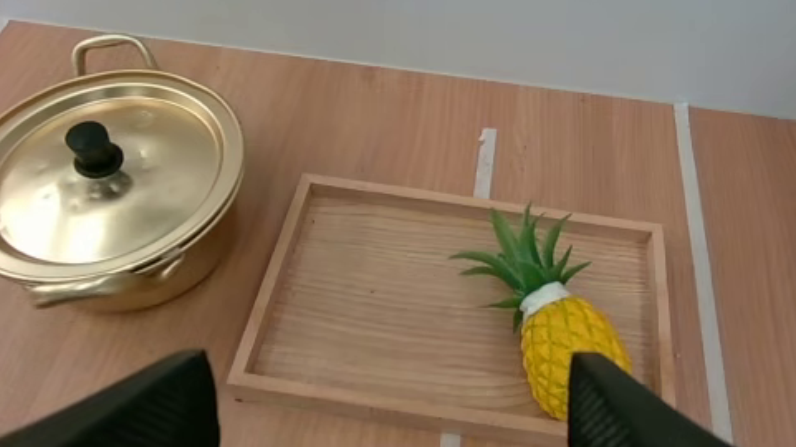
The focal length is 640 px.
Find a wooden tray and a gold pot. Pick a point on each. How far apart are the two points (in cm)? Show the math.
Wooden tray: at (366, 326), depth: about 40.8 cm
Gold pot: at (93, 197), depth: about 37.4 cm
Gap across the image: about 17.6 cm
Depth gap = 40.8 - 37.4 = 3.4 cm
Straight-line distance = sqrt(gap across the image^2 + depth gap^2) = sqrt(17.6^2 + 3.4^2) = 17.9 cm
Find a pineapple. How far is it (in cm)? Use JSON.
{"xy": [561, 323], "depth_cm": 35.7}
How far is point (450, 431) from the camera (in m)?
0.38
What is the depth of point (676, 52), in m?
0.52
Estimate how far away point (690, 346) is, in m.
0.42
